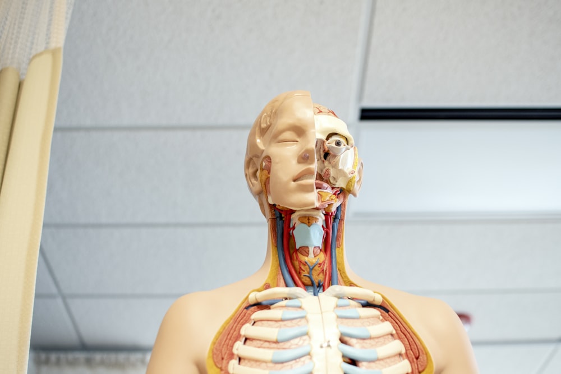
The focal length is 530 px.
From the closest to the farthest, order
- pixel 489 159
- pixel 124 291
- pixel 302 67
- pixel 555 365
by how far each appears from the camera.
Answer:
1. pixel 302 67
2. pixel 489 159
3. pixel 124 291
4. pixel 555 365

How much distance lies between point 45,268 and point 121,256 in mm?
352

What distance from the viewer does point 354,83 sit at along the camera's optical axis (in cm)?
178

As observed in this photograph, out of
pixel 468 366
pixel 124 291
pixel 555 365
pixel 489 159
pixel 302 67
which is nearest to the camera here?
pixel 468 366

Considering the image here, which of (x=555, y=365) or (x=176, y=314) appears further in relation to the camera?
(x=555, y=365)

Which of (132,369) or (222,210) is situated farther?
(132,369)

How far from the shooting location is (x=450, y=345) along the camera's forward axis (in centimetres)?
104

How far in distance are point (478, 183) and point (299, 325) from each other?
145cm

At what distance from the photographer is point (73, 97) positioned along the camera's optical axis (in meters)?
1.80

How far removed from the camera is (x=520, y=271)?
244 centimetres

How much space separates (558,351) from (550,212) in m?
1.03

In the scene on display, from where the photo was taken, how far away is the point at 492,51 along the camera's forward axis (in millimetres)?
1717

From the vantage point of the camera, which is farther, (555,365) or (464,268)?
(555,365)

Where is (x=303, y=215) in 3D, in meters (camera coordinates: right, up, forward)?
(0.05, -0.06, 1.09)

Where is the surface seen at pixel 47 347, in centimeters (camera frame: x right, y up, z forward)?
(-123, -85, 278)

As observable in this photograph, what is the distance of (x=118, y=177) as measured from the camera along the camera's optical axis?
2023 millimetres

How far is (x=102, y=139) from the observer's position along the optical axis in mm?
1919

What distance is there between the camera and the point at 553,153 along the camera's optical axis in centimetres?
204

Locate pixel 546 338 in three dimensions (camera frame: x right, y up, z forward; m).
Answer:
(1.40, -0.80, 2.77)

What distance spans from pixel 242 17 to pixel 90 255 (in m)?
1.27

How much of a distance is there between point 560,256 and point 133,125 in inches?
76.2

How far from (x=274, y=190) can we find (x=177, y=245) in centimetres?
132

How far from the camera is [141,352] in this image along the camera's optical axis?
2770mm
